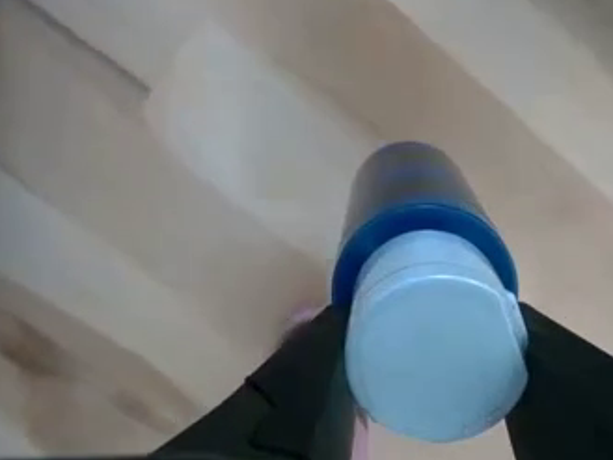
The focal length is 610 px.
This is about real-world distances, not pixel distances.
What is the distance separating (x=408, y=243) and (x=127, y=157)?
15.1 centimetres

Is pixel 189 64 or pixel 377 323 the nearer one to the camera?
pixel 377 323

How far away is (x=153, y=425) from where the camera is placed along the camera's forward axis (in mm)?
250

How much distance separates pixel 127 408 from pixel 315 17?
16.6 centimetres

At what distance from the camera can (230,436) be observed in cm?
6.3

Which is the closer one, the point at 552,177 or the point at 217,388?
the point at 552,177

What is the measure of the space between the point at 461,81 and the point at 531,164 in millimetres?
39

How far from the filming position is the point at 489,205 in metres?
0.214

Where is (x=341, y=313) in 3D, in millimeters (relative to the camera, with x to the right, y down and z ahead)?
(6, 14, 99)

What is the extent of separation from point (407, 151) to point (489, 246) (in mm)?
66

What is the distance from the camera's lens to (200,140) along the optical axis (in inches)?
8.61

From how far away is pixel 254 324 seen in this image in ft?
0.771

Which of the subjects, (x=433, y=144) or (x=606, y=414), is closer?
(x=606, y=414)

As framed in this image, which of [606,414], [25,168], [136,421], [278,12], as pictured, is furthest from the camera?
[136,421]

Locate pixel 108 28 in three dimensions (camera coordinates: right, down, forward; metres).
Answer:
(-0.065, -0.067, 0.212)

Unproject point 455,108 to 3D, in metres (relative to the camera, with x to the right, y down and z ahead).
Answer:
(0.052, -0.042, 0.207)

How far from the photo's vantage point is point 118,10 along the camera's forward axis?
21.0 cm

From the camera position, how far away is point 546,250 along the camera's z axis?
0.216 meters

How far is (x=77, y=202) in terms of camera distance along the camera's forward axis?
0.229m

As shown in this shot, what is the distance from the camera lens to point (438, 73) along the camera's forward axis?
0.204 m

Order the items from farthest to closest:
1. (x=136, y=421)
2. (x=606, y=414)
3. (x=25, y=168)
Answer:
(x=136, y=421)
(x=25, y=168)
(x=606, y=414)

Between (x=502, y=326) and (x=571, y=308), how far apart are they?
0.158 meters

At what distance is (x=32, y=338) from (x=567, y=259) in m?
0.205
